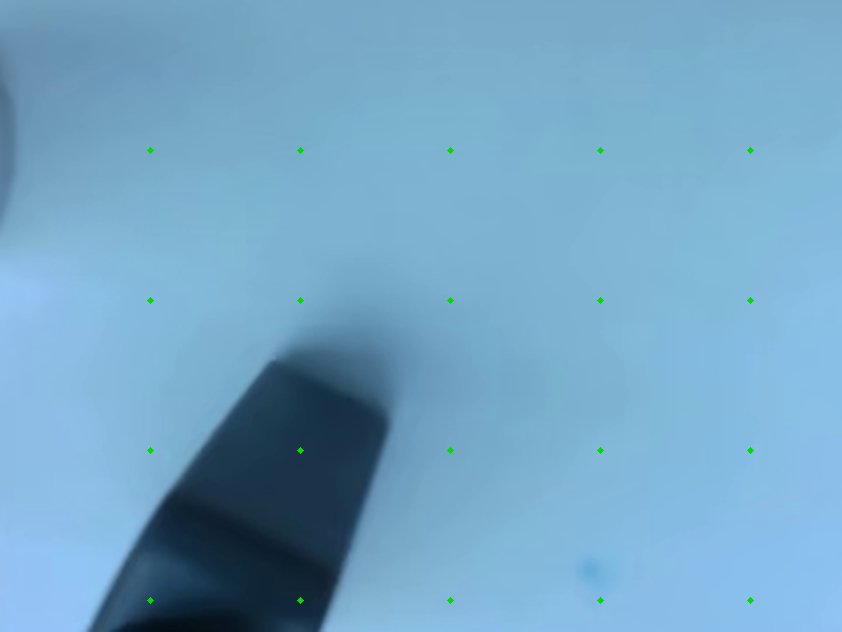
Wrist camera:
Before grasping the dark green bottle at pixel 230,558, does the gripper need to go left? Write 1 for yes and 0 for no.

1

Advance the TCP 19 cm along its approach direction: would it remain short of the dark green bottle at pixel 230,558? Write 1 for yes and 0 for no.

0

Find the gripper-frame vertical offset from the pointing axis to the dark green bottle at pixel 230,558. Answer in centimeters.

8.2 cm down

